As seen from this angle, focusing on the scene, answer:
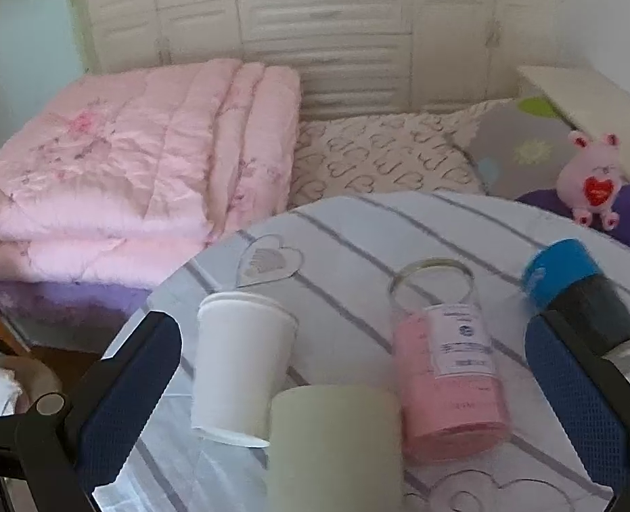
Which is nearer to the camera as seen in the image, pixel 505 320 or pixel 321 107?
pixel 505 320

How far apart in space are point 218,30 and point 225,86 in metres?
0.660

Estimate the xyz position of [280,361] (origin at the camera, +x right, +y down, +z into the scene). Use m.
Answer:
(-0.023, 0.069, 0.263)

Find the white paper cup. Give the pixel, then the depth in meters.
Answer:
(238, 369), 0.247 meters

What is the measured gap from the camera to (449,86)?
1798mm

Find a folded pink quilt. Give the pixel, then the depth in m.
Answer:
[116, 169], 0.846 m

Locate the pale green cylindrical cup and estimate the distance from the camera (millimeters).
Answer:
(336,474), 188 millimeters

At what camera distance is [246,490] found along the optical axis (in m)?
0.238

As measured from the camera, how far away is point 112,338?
101.3 cm

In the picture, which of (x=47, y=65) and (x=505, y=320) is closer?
(x=505, y=320)

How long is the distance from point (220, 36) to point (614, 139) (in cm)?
167.8

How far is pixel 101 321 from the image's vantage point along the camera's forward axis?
3.024 ft

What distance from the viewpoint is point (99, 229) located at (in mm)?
760

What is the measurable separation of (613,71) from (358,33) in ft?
3.699

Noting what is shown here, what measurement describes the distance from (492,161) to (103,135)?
3.589ft

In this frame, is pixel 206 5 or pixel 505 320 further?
pixel 206 5

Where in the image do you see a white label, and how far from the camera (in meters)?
[461,338], 0.239 meters

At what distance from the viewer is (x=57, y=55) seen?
2309 mm

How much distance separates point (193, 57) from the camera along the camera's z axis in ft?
5.664

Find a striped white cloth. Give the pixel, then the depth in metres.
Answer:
[360,237], 0.402 metres

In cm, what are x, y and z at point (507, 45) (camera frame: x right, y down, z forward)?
(90.4, -96.9, 162.5)

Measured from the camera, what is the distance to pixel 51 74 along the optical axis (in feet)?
7.542
